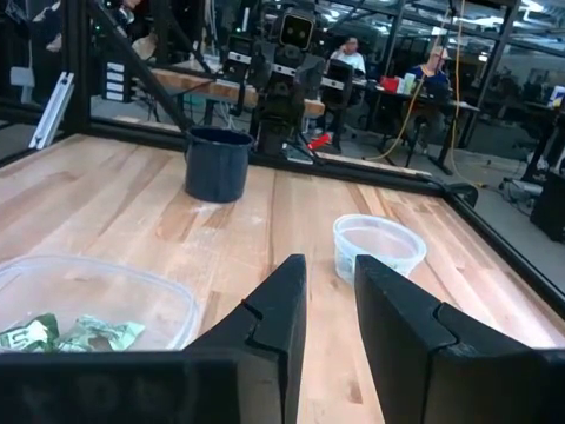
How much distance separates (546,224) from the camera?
9.441ft

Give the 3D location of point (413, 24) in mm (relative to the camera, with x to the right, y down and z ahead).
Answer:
(1311, -1871, 3745)

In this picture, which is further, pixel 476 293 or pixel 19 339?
pixel 476 293

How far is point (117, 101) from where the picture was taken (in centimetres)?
170.3

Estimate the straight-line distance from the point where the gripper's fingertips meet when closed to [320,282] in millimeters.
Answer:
317

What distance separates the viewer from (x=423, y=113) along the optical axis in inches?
134.20

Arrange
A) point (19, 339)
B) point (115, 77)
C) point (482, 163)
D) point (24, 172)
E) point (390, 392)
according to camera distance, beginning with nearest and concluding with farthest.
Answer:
point (390, 392), point (19, 339), point (24, 172), point (115, 77), point (482, 163)

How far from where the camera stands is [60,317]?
1.039ft

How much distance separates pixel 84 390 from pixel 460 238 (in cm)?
63.6

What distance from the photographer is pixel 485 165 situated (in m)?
4.240

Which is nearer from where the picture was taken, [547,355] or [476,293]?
[547,355]

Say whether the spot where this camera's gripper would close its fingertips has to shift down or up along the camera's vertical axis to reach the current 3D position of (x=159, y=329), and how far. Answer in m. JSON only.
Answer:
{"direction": "down", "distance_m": 0.078}

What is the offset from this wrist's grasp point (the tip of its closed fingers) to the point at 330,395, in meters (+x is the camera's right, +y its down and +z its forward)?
(0.020, 0.121, 0.182)

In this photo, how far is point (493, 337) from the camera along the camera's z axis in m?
0.060

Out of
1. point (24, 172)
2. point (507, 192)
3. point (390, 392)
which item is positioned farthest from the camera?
point (507, 192)

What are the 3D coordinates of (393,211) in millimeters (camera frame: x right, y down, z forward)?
(191, -1, 649)

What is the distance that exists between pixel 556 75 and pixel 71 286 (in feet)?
16.049

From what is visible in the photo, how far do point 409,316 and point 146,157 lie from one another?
662mm

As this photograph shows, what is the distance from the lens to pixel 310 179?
717 mm

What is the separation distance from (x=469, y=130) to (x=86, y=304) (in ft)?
14.803

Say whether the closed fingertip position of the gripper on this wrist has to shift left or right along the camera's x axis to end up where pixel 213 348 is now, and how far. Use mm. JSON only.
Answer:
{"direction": "left", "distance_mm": 27}

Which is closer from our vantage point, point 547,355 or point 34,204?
point 547,355

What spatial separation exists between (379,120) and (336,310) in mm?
3394

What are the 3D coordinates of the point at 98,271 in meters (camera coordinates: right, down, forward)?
(-0.174, 0.056, 0.375)

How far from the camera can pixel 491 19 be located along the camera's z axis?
146.33 inches

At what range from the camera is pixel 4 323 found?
303 mm

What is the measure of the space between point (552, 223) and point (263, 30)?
312.3 cm
